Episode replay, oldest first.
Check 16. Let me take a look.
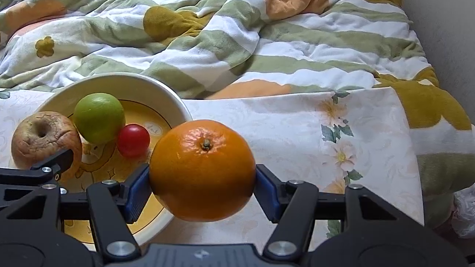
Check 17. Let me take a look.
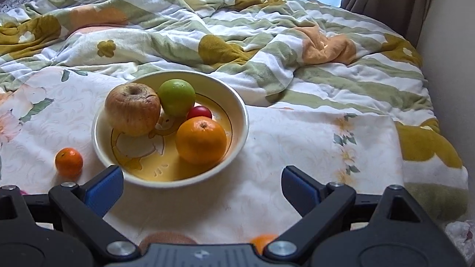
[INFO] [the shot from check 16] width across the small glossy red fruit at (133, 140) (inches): 1.2
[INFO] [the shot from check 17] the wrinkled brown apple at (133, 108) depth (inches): 12.1
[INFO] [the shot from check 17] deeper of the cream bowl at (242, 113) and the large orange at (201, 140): cream bowl
